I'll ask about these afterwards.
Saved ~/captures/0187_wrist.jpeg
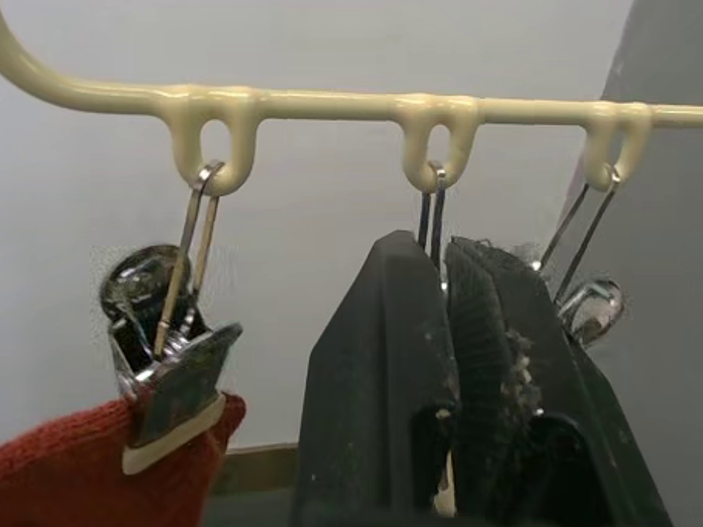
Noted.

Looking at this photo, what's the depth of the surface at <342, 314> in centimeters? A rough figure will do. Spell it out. Eight centimetres
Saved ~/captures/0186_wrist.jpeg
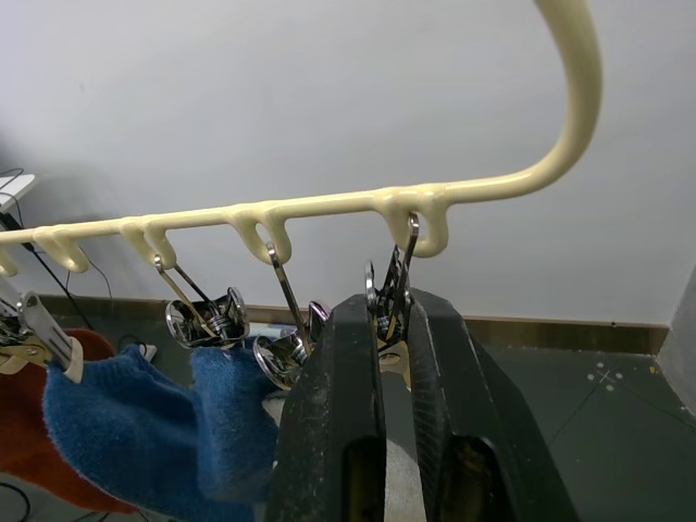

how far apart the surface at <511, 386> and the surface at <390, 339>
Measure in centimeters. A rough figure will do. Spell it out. Four centimetres
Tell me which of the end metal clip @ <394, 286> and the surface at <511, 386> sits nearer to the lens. The surface at <511, 386>
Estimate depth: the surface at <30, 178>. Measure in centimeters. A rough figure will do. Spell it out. Ninety-one centimetres
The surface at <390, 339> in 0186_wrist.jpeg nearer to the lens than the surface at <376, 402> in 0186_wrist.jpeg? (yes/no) No
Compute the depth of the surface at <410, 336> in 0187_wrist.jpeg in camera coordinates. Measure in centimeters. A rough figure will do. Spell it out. Seven centimetres
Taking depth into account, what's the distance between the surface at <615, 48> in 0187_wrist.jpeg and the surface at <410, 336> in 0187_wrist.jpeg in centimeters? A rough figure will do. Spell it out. Ninety-four centimetres
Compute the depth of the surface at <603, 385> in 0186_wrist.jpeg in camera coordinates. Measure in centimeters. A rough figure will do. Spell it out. Ninety-four centimetres
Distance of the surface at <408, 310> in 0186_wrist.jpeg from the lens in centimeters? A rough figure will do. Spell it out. Nine centimetres
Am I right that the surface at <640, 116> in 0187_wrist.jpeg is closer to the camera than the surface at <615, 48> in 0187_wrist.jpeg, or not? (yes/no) Yes
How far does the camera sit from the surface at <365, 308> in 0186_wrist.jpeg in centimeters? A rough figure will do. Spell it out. Nine centimetres
